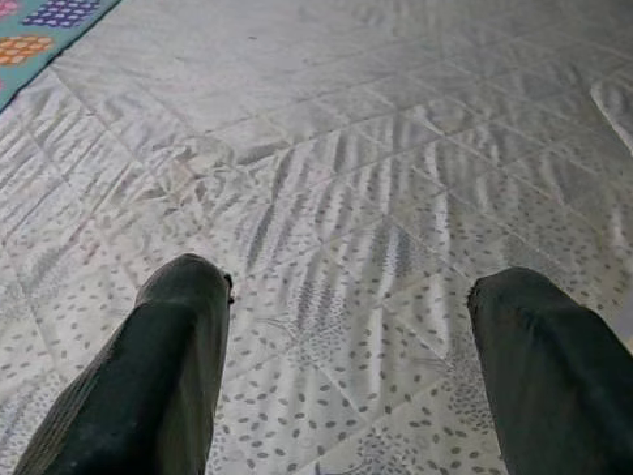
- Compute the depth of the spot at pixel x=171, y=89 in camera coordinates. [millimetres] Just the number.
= 870
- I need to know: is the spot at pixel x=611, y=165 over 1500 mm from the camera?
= No
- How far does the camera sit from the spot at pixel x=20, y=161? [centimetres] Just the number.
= 72
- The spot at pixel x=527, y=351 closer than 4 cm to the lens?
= No
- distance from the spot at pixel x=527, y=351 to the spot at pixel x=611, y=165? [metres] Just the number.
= 0.76
